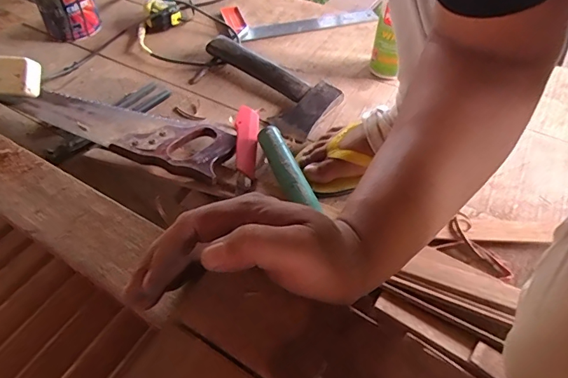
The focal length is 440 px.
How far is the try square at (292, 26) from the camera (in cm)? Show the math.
Edges: (221, 16), (377, 20)
True size ≈ 32.0 cm
Apparent size = √((377 − 221)² + (20 − 16)²) = 156 px
Depth = focal length × true size / apparent size = 440 × 32.0 / 156 = 90.3 cm
